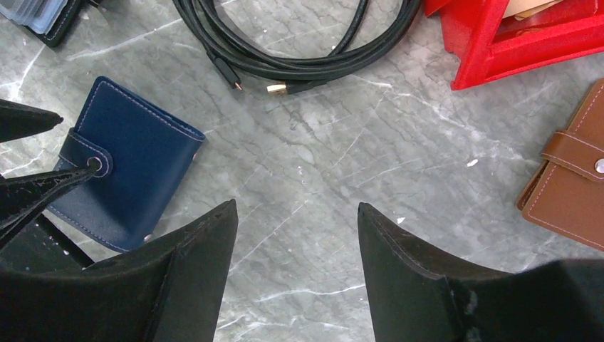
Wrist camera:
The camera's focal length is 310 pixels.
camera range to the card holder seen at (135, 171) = 0.21 metres.
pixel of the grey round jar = Not found.
